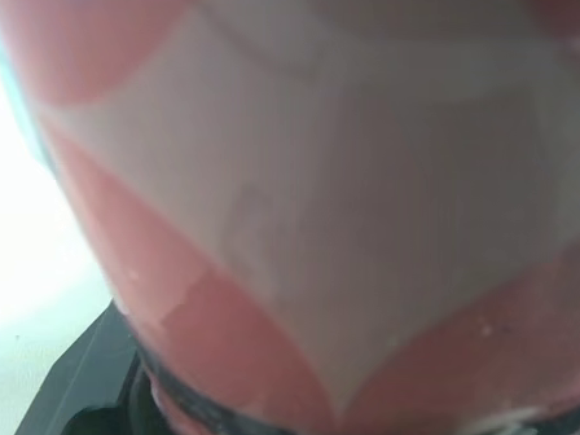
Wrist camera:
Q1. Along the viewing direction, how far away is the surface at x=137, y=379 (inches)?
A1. About 2.5 inches

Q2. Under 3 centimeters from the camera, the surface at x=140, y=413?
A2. No

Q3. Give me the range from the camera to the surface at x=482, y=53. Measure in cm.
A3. About 4.0 centimeters

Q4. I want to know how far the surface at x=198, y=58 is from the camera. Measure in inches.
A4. About 1.7 inches

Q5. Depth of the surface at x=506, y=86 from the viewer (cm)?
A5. About 4.1 centimeters

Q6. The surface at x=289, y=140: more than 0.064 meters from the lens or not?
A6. No

